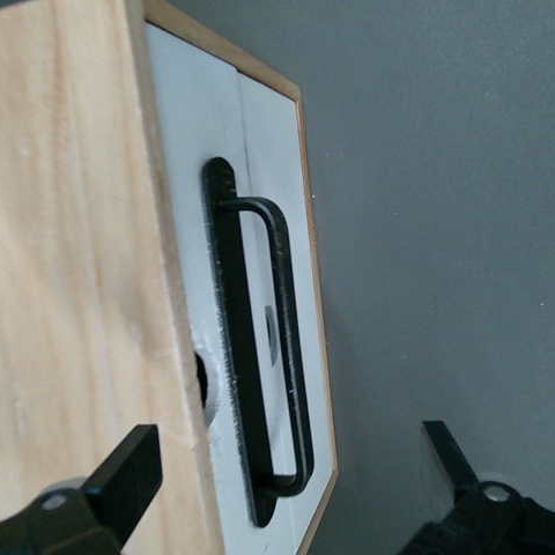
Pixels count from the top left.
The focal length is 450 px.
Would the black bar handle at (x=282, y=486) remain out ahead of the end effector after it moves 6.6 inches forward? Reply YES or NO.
NO
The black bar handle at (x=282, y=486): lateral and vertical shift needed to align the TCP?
left by 0.4 inches, then down by 2.4 inches
